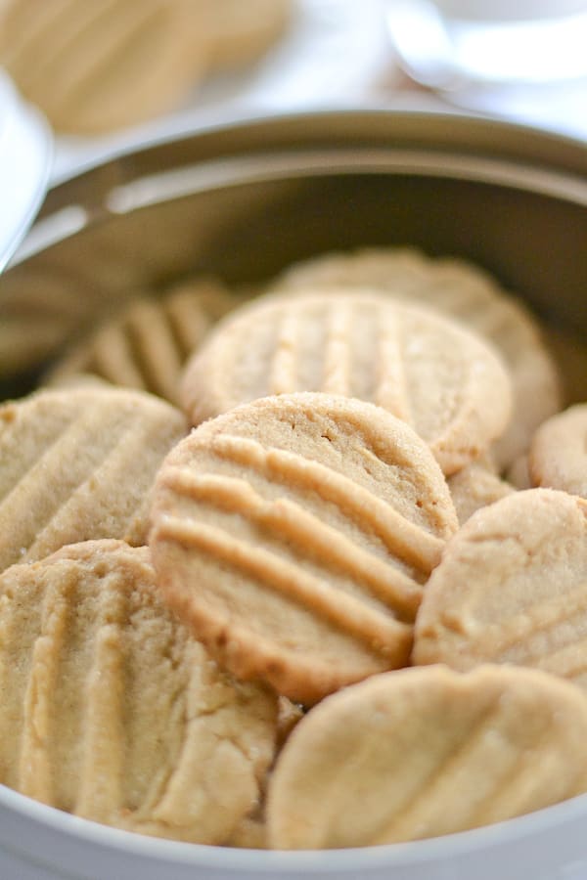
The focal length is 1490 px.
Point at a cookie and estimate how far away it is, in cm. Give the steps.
Pixel: (358, 366)
Opposite edges: (205, 342), (508, 389)
Size in the image = sqrt((508 - 205)**2 + (389 - 342)**2) = 307 px
Actual size ~ 5.8 cm
Distance from the camera = focal length * actual size / size in the image = 1490 * 5.8 / 307 = 28.1 cm
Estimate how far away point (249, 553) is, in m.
0.23
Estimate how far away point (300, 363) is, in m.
0.28
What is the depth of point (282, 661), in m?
0.22
